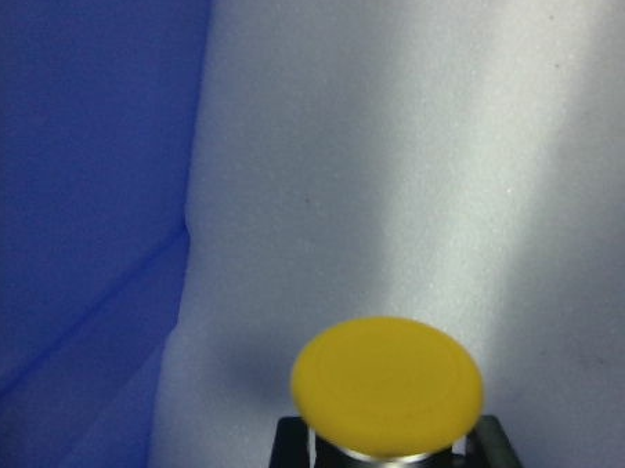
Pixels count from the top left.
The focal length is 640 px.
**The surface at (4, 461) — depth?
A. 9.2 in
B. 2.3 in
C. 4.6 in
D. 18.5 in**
C. 4.6 in

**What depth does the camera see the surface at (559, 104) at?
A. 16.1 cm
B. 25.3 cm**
A. 16.1 cm

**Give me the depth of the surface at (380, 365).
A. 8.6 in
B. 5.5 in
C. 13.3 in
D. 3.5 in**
B. 5.5 in

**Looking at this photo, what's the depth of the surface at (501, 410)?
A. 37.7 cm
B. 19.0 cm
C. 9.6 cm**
B. 19.0 cm

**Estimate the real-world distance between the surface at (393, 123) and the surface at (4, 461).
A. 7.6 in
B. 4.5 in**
B. 4.5 in

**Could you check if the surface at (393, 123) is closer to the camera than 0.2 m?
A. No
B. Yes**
B. Yes

